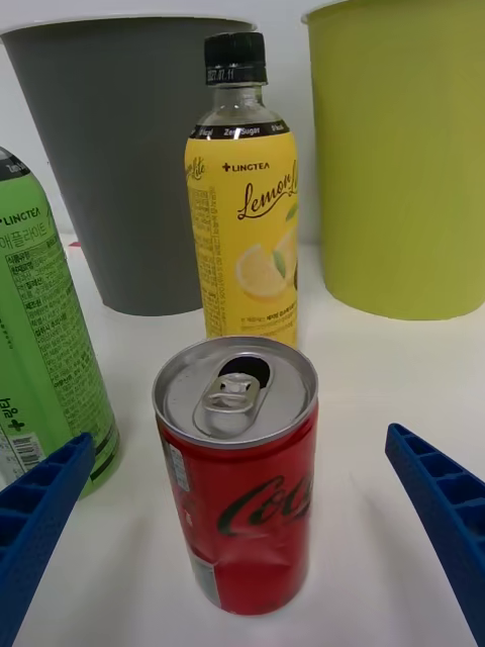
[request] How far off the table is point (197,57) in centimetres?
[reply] 20.6
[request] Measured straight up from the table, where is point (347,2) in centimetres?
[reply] 22.8
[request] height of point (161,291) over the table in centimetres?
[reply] 2.8
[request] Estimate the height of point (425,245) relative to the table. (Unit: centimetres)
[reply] 7.0
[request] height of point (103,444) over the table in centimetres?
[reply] 2.7
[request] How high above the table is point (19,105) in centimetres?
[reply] 18.6
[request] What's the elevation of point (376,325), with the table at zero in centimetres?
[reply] 0.0
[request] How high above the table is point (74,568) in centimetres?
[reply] 0.0
